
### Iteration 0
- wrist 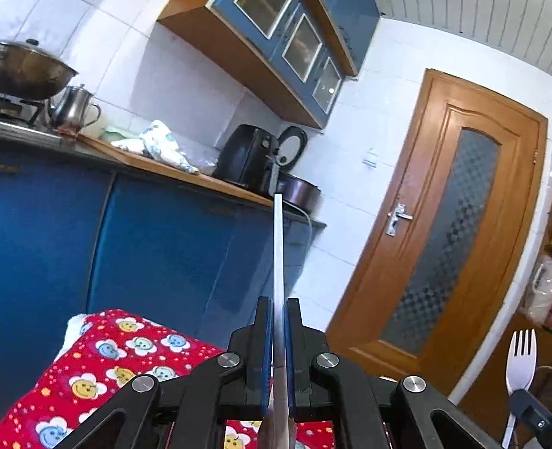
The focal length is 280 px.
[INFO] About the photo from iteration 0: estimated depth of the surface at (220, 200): 782 millimetres
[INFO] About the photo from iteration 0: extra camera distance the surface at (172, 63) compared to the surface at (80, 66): 302 millimetres

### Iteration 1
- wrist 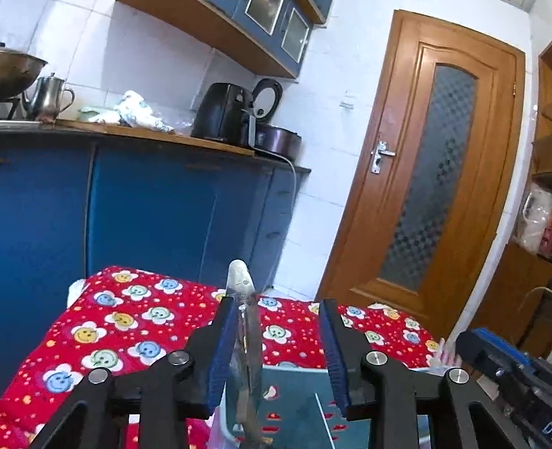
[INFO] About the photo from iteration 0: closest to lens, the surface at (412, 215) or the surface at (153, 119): the surface at (153, 119)
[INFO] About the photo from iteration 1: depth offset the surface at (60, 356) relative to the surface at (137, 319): -109 millimetres

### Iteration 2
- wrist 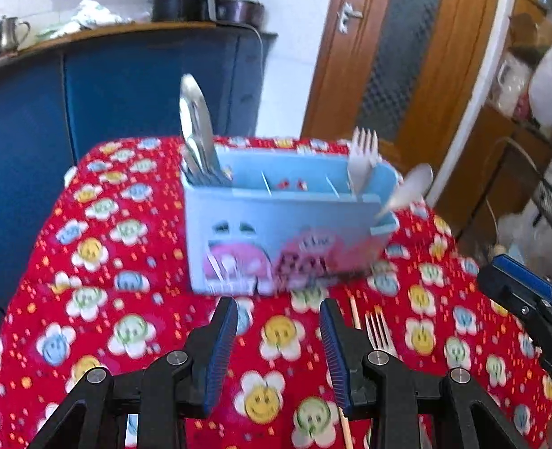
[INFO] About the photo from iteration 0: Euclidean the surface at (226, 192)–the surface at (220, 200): 38 millimetres
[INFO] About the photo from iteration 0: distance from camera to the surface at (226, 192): 756 millimetres
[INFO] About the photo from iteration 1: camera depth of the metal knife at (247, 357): 140 millimetres
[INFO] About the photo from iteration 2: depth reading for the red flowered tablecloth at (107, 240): 256 millimetres
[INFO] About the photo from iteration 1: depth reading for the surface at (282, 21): 1151 millimetres
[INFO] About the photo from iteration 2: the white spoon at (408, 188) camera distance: 251 millimetres
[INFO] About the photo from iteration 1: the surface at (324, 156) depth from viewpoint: 1530 millimetres
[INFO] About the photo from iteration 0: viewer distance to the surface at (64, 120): 616 millimetres
